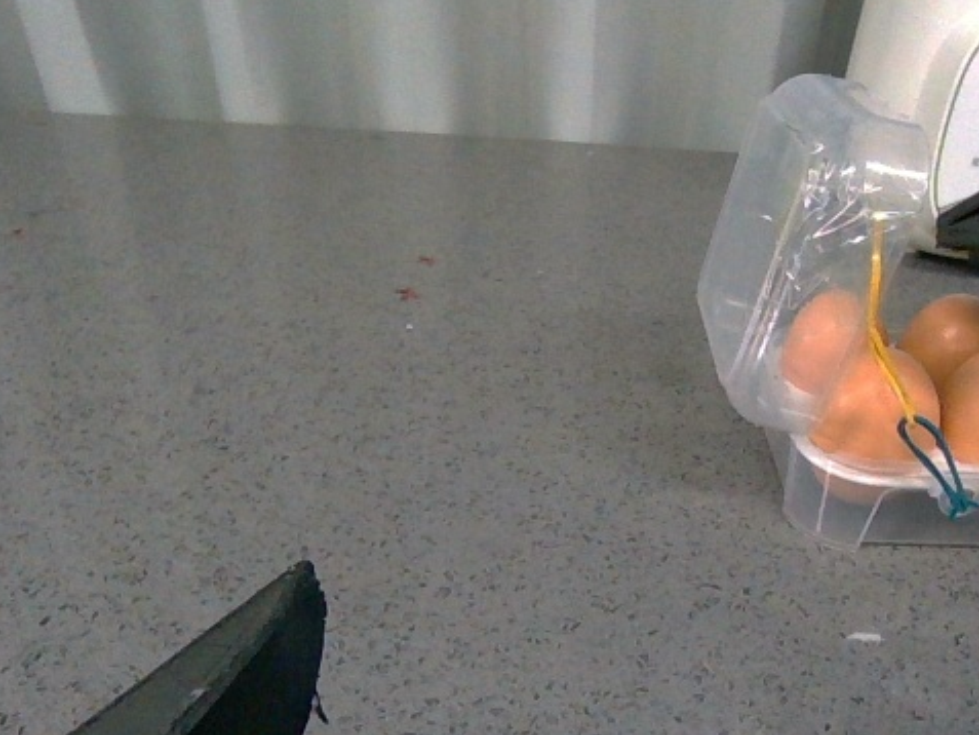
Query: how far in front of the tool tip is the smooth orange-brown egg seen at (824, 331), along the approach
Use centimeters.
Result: 15 cm
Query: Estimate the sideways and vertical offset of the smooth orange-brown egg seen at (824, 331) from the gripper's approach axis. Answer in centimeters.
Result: 6 cm to the right, 3 cm down
